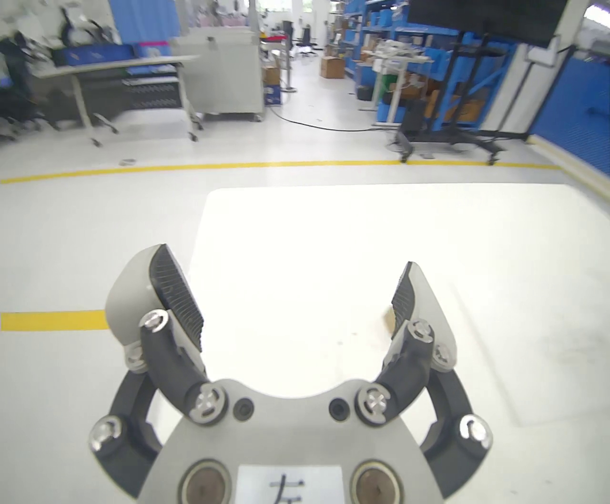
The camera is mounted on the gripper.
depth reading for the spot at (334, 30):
5.7 m
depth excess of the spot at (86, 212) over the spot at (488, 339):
1.3 m
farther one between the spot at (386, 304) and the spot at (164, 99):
The spot at (164, 99)
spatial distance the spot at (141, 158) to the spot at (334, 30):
6.6 m
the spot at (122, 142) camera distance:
2.3 m
